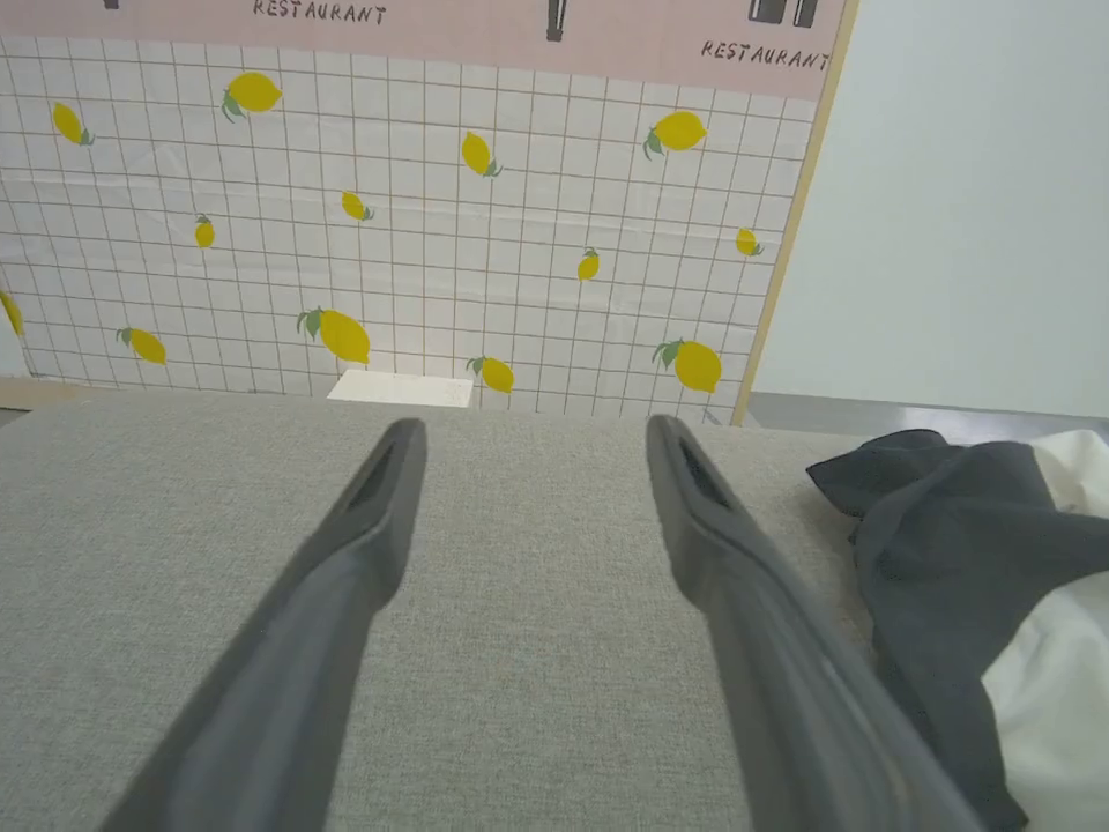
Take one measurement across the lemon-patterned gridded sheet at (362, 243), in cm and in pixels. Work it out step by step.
Physical size ~ 46.5 cm
Edges: (355, 366), (374, 56)
Apparent size = sqrt((374 - 355)**2 + (366 - 56)**2) = 311 px
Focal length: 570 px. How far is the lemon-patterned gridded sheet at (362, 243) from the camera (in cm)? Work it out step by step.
Distance from the camera = focal length * physical size / apparent size = 570 * 46.5 / 311 = 85.2 cm
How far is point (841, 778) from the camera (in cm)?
6.3
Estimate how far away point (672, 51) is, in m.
0.75
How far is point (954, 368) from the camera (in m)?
1.15
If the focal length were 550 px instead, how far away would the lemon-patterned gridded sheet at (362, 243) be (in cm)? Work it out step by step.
Distance from the camera = focal length * physical size / apparent size = 550 * 46.5 / 311 = 82.2 cm
